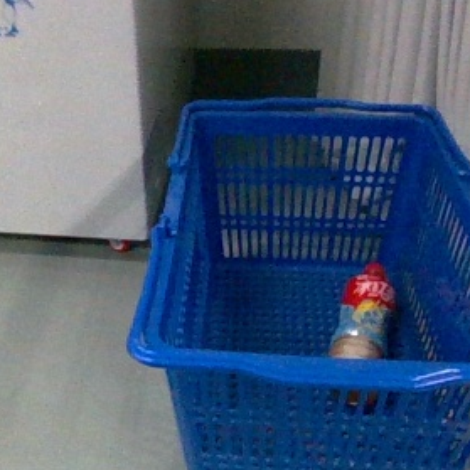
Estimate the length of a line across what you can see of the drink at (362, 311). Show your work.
True span ≈ 5.5 cm
Edge pixels: (341, 307), (389, 316)
Span in pixels = √((389 - 341)² + (316 - 307)²) = 49 px
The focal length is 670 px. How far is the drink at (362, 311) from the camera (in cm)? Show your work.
Depth = focal length × true span / span in pixels = 670 × 5.5 / 49 = 75.2 cm
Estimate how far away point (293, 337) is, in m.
0.829
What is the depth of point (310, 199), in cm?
86.9
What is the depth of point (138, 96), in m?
0.874
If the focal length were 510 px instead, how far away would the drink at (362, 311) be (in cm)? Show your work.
Depth = focal length × true span / span in pixels = 510 × 5.5 / 49 = 57.2 cm
